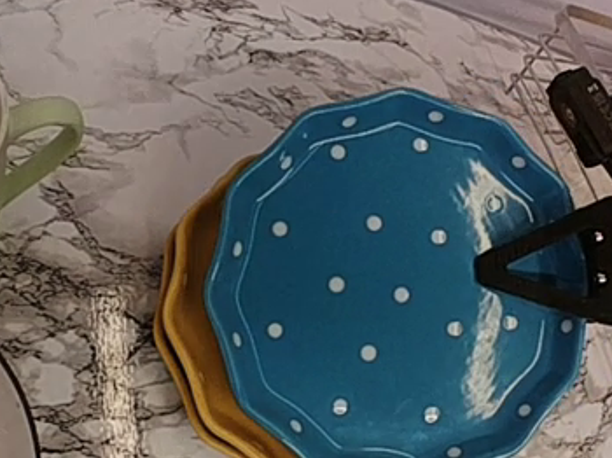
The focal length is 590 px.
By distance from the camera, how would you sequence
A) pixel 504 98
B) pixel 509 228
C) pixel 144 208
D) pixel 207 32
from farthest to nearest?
pixel 504 98, pixel 207 32, pixel 144 208, pixel 509 228

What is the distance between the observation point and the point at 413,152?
0.968 feet

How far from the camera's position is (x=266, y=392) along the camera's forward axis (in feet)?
0.876

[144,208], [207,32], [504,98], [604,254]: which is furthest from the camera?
[504,98]

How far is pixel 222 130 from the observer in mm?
370

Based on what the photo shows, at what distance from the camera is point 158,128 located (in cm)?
35.0

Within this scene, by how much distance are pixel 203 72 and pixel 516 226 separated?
0.224 meters

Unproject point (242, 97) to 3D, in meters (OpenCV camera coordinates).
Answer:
(-0.044, -0.088, 0.388)

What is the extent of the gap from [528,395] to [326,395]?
10.7cm

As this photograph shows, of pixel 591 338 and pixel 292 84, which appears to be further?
pixel 591 338

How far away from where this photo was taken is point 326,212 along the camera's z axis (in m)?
0.286

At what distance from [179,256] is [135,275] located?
44 millimetres

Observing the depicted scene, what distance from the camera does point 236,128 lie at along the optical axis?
0.376 m

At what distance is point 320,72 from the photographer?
1.417ft

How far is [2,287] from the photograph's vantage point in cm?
27.1

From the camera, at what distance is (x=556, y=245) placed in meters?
0.288

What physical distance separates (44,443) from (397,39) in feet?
1.359

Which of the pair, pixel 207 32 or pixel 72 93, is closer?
pixel 72 93

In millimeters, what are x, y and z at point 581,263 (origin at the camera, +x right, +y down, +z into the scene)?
(144, 17, 286)

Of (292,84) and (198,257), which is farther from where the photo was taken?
(292,84)

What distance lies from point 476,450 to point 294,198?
0.506 ft

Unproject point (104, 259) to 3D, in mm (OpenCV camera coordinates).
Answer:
(-107, 15, 301)

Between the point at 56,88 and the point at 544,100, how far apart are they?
464mm
